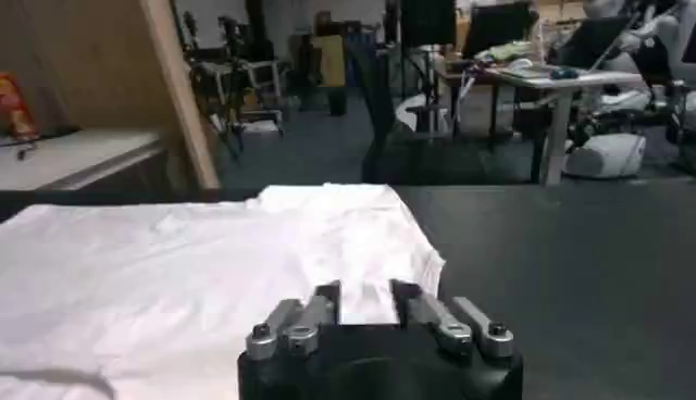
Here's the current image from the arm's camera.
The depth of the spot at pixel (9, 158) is 97 cm.
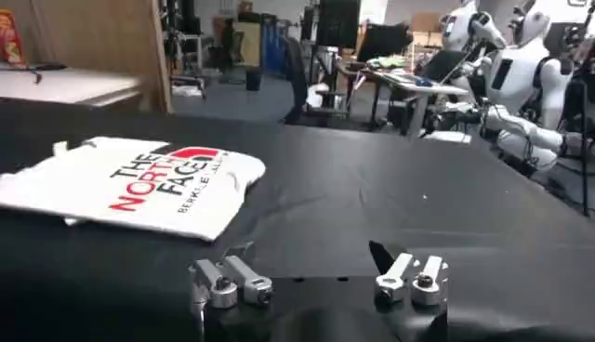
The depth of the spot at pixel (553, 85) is 160 cm.
